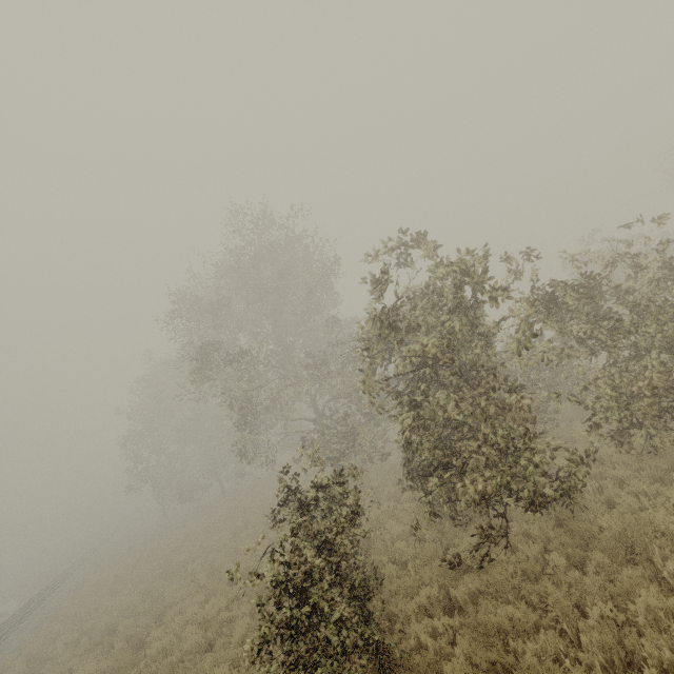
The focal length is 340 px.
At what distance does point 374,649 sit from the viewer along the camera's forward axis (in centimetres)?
543

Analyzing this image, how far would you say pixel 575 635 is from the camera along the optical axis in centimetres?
531

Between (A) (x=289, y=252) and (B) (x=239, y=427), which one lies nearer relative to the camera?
(B) (x=239, y=427)

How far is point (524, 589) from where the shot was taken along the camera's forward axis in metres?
6.18

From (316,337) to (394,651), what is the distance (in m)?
18.5

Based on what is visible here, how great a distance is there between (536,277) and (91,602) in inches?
1096

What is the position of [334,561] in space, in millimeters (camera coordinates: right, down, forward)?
(-44, 3766, 5645)

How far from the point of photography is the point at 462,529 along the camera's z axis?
30.5 feet

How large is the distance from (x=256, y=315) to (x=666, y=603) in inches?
841

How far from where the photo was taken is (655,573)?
5824 millimetres

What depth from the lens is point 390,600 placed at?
8.11m

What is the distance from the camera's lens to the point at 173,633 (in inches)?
436

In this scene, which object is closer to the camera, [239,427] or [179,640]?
[179,640]

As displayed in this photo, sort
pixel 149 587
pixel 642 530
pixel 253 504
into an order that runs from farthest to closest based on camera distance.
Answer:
pixel 253 504 > pixel 149 587 > pixel 642 530

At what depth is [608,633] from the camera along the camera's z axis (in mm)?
4730

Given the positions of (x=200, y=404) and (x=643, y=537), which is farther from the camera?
(x=200, y=404)

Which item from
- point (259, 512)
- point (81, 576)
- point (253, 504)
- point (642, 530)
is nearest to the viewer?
point (642, 530)

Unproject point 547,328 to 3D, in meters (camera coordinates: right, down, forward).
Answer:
(4.66, -0.20, 7.48)

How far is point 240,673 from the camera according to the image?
7.48 metres

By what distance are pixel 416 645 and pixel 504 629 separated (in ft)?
5.65

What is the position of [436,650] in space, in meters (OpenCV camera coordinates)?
(1.80, 5.66, 6.09)
